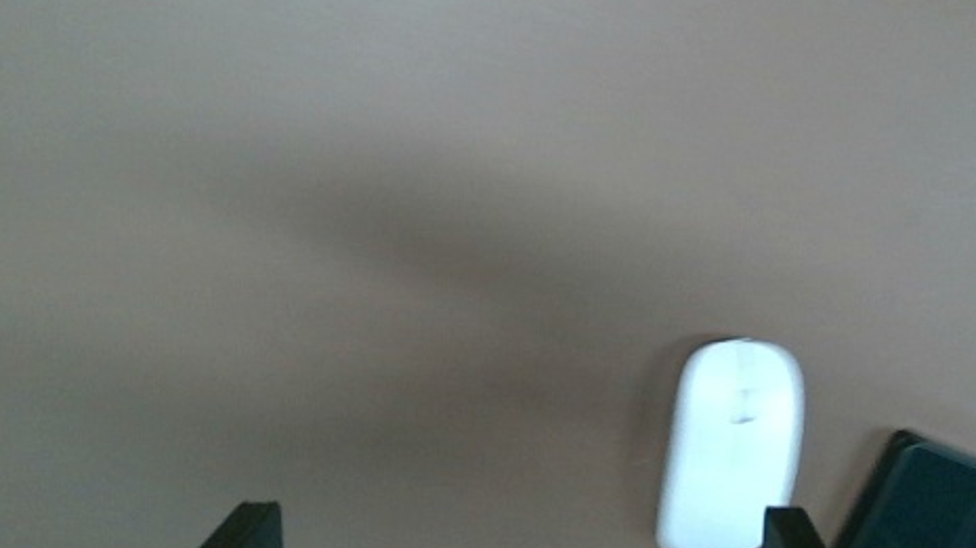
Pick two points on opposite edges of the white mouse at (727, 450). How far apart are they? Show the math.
Actual size ≈ 6.4 cm
Edge pixels: (669, 441), (796, 461)
Apparent size = sqrt((796 - 669)^2 + (461 - 441)^2) = 129 px
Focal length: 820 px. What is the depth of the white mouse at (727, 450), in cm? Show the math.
Depth = focal length * actual size / apparent size = 820 * 6.4 / 129 = 40.7 cm
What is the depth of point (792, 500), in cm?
41.5
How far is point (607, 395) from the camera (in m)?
0.387
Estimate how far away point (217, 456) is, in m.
0.363
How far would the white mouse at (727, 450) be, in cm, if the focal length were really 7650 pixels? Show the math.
Depth = focal length * actual size / apparent size = 7650 * 6.4 / 129 = 379.5 cm
